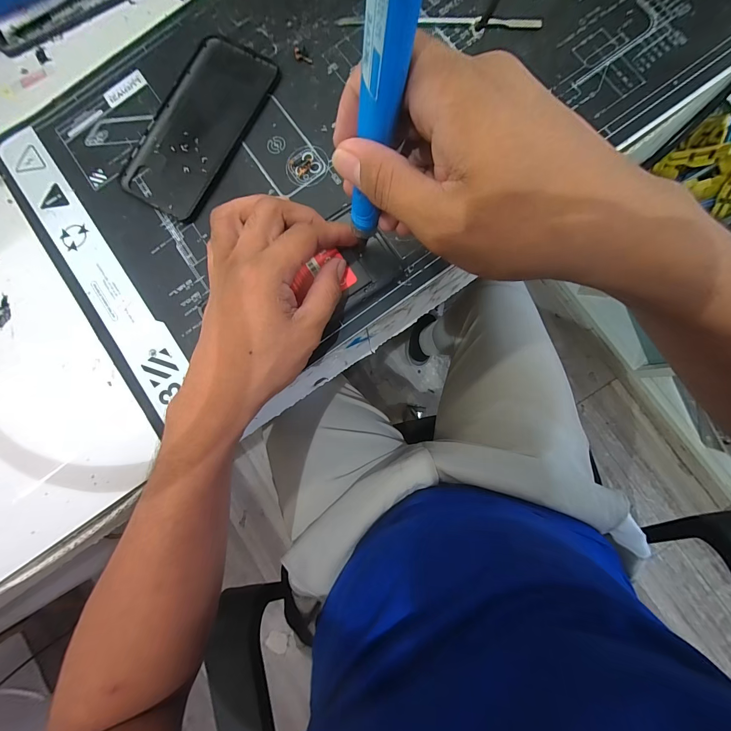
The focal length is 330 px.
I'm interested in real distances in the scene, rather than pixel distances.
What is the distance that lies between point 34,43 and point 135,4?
0.103 meters

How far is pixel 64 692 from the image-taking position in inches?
8.13

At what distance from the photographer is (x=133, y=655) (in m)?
0.208

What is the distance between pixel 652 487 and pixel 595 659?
1090 mm

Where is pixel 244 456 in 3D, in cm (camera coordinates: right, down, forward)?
(-38.8, 29.3, 106.9)

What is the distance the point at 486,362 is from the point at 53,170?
51.7 centimetres

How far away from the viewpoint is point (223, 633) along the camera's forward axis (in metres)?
0.375

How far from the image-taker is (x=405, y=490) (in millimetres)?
370

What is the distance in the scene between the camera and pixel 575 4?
10.91 inches

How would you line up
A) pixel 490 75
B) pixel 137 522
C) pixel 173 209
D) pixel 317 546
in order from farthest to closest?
pixel 317 546, pixel 173 209, pixel 137 522, pixel 490 75

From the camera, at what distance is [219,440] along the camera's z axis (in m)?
0.207

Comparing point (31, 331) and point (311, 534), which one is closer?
point (31, 331)

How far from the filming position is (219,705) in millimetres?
352

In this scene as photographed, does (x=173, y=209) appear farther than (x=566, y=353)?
No

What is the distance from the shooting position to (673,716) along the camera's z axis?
142 millimetres

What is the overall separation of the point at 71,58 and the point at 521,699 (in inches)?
23.55

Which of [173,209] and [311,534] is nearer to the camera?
[173,209]

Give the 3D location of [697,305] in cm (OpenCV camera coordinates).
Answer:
(14.0, -2.5, 14.1)

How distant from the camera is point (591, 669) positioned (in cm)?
16.8

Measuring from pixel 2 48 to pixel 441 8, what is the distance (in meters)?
0.404

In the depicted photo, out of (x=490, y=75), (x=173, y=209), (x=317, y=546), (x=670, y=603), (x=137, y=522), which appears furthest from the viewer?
(x=670, y=603)

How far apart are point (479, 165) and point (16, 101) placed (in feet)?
1.479

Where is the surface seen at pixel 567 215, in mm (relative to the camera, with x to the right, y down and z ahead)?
(76, -57, 126)
